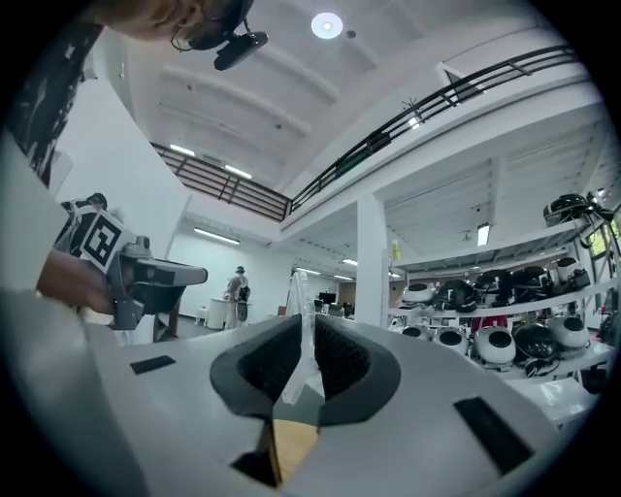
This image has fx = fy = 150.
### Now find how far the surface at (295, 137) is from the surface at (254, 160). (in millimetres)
Somewhere around 2214 mm.

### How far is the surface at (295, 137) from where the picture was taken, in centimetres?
Roughly 460.5 cm.

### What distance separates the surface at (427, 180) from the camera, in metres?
Maybe 1.185 m.

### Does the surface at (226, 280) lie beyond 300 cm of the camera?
yes

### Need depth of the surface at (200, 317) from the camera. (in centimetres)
I'd estimate 290.1 cm.

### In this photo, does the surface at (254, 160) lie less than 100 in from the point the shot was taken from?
no

